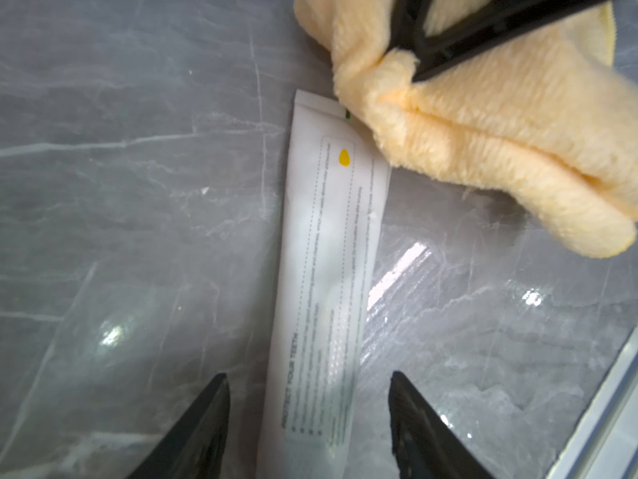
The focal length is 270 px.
**Question:** How far ahead of your fingertips is the fluffy yellow cloth at (496, 137), counting only the way the gripper faces in centimeters? Leave out the unit.
**Answer:** 2.9

**Question:** Where does the white plastic toothpaste tube at (330, 270) sit laterally compared with the fingertips in centimeters?
**Answer:** right by 0.6

**Question:** Operator question: is the fluffy yellow cloth at (496, 137) on the right of the gripper? Answer yes or no.
**Answer:** yes

**Question:** how far away is the white plastic toothpaste tube at (330, 270) from the camera in this shot
Report lengths in centimeters. Leave out the unit.
**Answer:** 10.1

**Question:** Up or down relative to the camera picture to get the arm pointing at the white plastic toothpaste tube at (330, 270)?
**Answer:** up

